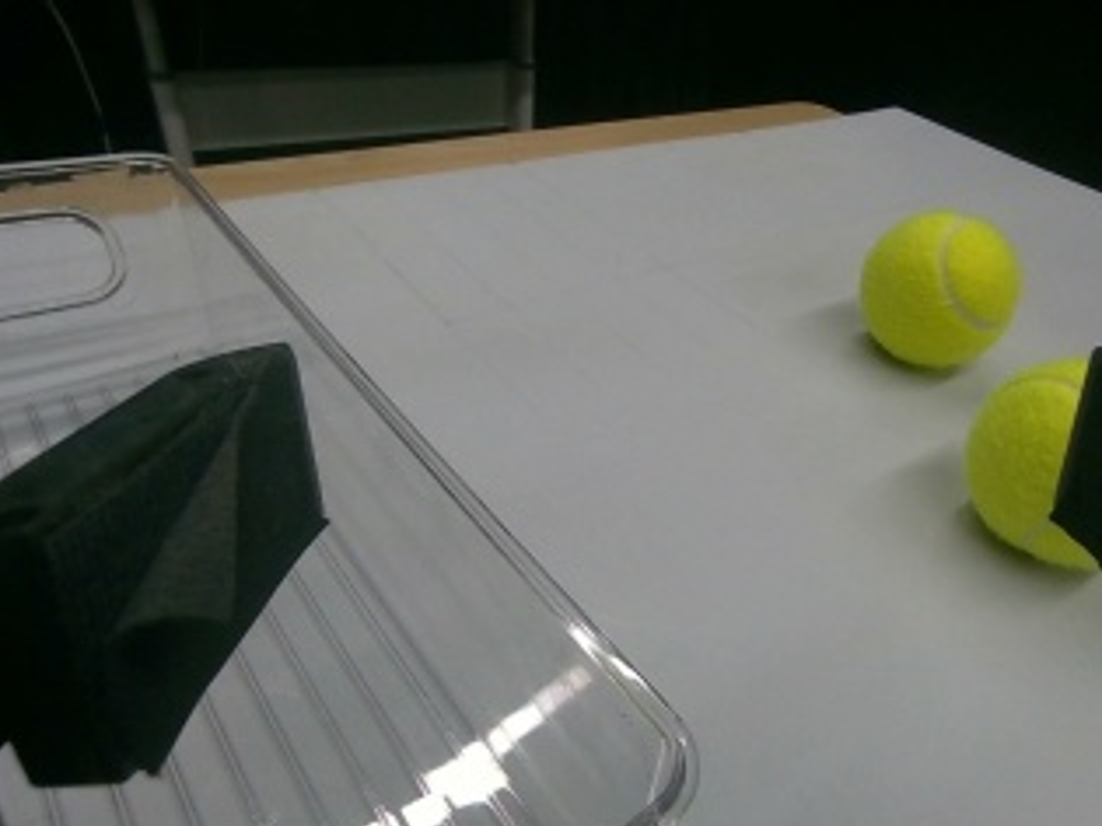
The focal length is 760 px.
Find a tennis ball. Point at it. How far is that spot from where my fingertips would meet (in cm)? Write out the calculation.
Where the fingertips would meet: pixel (688, 387), depth ≈ 10.8 cm
Tennis ball: pixel (939, 274), depth ≈ 30.3 cm
Ahead = object depth − fingertip depth = 30.3 − 10.8 = 19.5 cm
Right of the fingertips ≈ 10.9 cm
Down from the fingertips ≈ -5.4 cm
Total distance = √(ahead² + right² + down²) = √(19.5² + 10.9² + (-5.4)²) = 23.0 cm
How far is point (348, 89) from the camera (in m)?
1.541
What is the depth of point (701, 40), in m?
1.489
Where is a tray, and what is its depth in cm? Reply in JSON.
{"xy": [425, 708], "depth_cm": 18.3}
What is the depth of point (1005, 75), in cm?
85.6
